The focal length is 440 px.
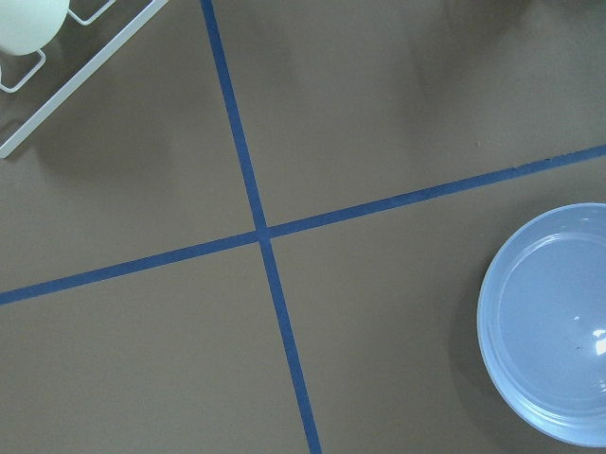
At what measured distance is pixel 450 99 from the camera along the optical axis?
396 mm

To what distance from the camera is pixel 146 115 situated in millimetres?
389

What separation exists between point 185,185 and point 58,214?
112 mm

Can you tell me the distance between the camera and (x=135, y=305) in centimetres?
37.8

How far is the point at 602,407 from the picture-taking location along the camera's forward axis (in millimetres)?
381

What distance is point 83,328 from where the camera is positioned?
0.376 meters

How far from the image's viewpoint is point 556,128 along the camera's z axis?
15.65 inches

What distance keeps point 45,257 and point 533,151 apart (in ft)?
1.443

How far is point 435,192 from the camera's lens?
39.1cm

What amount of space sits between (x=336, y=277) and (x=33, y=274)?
261 millimetres

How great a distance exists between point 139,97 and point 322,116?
16.3cm

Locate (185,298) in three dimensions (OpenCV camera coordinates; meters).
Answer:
(-0.102, 0.059, 0.380)

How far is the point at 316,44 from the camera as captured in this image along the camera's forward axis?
0.397 m

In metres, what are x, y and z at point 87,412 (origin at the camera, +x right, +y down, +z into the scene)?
(-0.183, 0.155, 0.372)

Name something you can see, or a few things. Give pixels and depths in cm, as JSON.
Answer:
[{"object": "light blue plate", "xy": [558, 322], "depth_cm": 38.7}]
